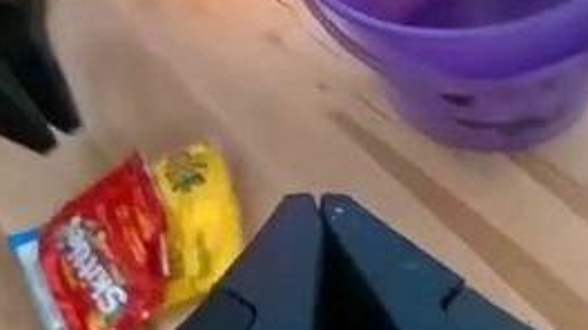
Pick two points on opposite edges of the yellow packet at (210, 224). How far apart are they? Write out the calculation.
Physical span: about 3.4 cm
Endpoints: (170, 228), (239, 222)
Span in pixels = sqrt((239 - 170)^2 + (228 - 222)^2) = 69 px
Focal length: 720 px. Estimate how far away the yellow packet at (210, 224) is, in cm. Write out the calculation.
Depth = focal length * physical span / span in pixels = 720 * 3.4 / 69 = 35.5 cm
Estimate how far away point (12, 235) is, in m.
0.404
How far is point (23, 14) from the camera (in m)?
0.372
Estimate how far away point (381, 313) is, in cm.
7.0
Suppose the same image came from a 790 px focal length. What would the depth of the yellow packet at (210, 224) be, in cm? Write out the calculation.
Depth = focal length * physical span / span in pixels = 790 * 3.4 / 69 = 38.9 cm
